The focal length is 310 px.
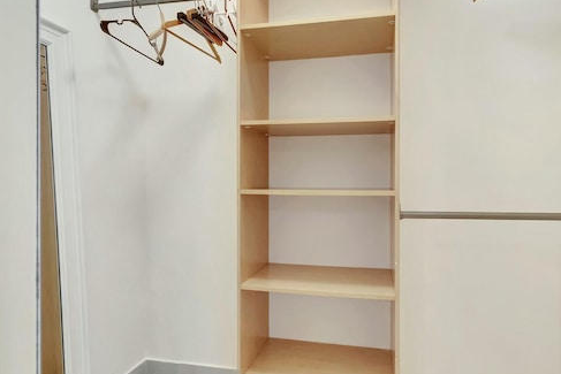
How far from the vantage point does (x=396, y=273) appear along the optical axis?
1126 millimetres

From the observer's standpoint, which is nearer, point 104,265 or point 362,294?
point 362,294

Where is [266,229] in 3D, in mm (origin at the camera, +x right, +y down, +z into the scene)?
(-62, 221, 1637)

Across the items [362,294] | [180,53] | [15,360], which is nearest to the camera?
[15,360]

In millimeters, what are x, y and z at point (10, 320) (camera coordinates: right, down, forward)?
(-718, 360, 924)

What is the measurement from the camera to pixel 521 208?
1.30m

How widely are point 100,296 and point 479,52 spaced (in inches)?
82.7

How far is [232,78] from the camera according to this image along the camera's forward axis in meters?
1.68

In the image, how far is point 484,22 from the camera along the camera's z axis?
52.2 inches

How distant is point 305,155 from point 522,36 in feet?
3.67

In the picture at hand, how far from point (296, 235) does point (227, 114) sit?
739mm

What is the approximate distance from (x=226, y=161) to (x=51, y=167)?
72 cm

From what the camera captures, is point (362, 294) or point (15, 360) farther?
point (362, 294)

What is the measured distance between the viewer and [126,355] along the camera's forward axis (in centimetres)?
173

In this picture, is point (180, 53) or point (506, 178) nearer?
point (506, 178)

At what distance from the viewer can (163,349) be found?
1.86 metres

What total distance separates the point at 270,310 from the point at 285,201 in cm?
58

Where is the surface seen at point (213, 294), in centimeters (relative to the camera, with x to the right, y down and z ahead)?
(-35, 59, 176)

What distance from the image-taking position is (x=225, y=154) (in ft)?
5.62

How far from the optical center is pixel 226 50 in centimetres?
171

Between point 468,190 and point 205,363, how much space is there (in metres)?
1.66

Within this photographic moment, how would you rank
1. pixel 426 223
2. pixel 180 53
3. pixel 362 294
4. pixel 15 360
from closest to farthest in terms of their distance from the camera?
pixel 15 360
pixel 362 294
pixel 426 223
pixel 180 53

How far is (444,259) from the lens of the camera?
140 centimetres
